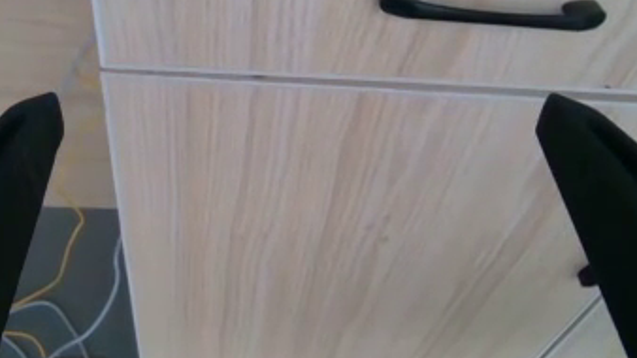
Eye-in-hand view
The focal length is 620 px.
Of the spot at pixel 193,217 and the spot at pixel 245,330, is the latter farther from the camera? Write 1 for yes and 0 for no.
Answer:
1
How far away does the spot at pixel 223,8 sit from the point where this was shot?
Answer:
33.2 centimetres
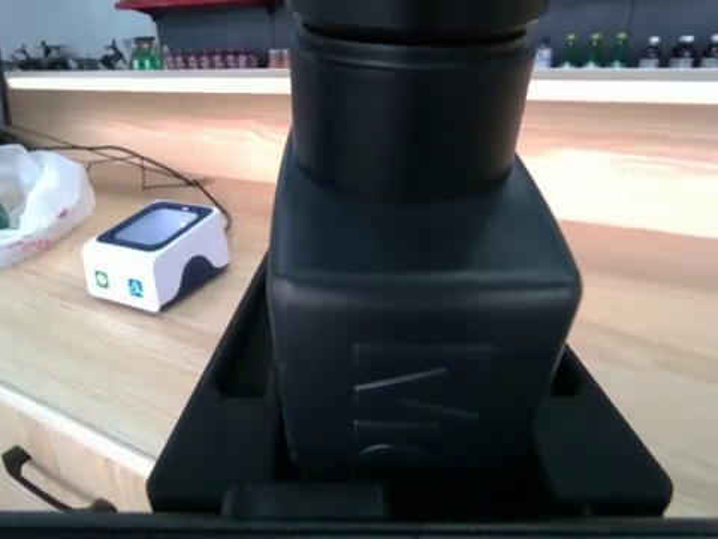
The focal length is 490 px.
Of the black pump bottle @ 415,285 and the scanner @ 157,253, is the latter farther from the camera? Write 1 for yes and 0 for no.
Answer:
1
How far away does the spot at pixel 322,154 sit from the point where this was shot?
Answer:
6.7 centimetres
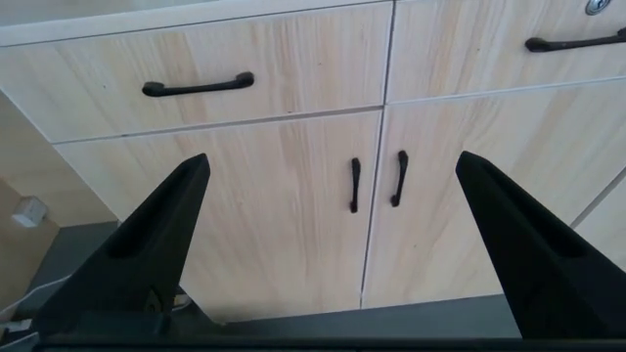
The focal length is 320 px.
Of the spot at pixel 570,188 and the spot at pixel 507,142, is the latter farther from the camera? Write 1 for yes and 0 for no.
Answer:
0
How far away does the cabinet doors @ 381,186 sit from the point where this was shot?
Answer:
58.2 centimetres
